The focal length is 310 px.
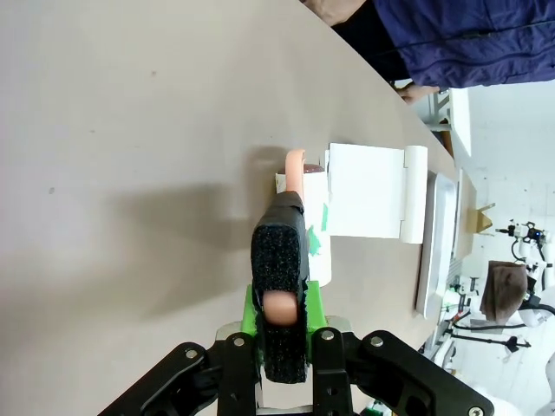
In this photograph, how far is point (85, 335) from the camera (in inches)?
6.08

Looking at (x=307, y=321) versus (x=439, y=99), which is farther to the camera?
(x=439, y=99)

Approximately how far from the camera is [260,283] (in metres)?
0.120

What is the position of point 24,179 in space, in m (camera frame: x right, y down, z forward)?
(-0.135, -0.023, 0.123)

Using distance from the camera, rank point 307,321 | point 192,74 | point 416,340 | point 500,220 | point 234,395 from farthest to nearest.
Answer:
point 500,220
point 416,340
point 192,74
point 307,321
point 234,395

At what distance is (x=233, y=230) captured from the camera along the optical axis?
0.243 meters

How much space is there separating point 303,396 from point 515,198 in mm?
3848

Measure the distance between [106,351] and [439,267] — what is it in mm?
949

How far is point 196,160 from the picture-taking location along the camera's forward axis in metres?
0.209

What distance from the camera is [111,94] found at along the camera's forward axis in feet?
0.508

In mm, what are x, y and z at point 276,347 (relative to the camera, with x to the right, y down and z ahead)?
(-3, 50, 121)

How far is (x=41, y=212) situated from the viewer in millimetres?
132

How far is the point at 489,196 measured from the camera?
324.7 centimetres

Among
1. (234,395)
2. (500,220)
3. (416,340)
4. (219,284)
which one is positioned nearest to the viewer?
(234,395)

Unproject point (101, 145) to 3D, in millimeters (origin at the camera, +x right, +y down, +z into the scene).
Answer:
(-105, -46, 156)

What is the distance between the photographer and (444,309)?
1904 millimetres

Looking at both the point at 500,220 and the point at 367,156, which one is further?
the point at 500,220

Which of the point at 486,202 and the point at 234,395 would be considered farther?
the point at 486,202

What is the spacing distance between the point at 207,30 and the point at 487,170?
4.026 meters

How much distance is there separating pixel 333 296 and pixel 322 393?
0.304 metres

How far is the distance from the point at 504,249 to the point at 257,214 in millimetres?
3653

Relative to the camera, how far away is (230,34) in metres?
0.215

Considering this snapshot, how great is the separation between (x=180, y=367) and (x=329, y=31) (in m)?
0.370
